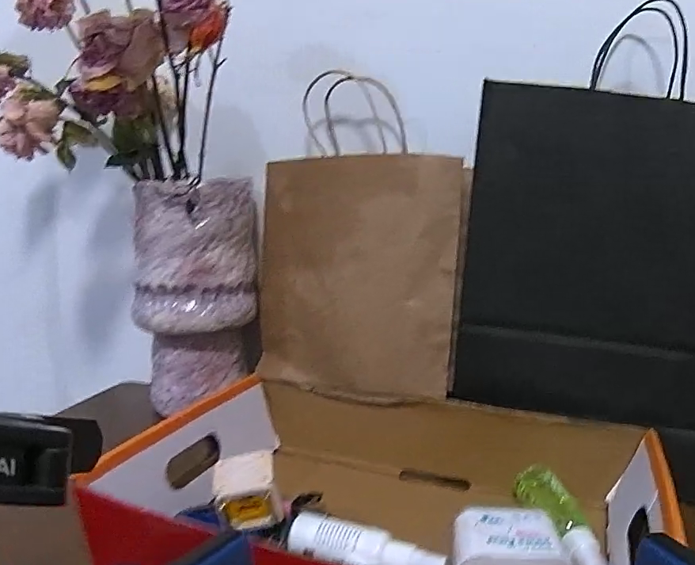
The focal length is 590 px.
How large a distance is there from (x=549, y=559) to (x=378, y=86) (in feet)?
1.574

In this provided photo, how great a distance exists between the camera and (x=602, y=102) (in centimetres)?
41.9

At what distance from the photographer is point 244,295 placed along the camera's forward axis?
0.595m

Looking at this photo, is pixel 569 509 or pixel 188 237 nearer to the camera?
pixel 569 509

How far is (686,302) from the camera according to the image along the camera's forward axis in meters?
0.402

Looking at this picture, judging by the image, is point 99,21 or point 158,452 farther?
point 99,21

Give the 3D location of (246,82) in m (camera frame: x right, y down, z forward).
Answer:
(-0.121, -0.232, 0.647)

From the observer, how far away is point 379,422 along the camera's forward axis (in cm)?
47.5

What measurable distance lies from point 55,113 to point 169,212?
0.165 meters

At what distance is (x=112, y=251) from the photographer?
74.8 centimetres

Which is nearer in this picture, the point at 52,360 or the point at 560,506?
the point at 560,506

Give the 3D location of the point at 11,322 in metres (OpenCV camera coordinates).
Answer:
(-0.554, 0.036, 0.852)

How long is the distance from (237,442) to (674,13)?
1.862 ft

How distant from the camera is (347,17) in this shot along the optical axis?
596mm

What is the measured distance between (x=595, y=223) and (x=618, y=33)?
22.7 centimetres

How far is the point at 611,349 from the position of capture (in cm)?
42.9

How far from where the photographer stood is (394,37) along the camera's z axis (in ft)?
1.904

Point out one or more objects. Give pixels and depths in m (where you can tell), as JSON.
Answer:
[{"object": "white tube", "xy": [358, 544], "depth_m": 0.323}, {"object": "white tissue pack", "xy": [509, 551], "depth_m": 0.283}, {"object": "green spray bottle", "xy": [548, 496]}]
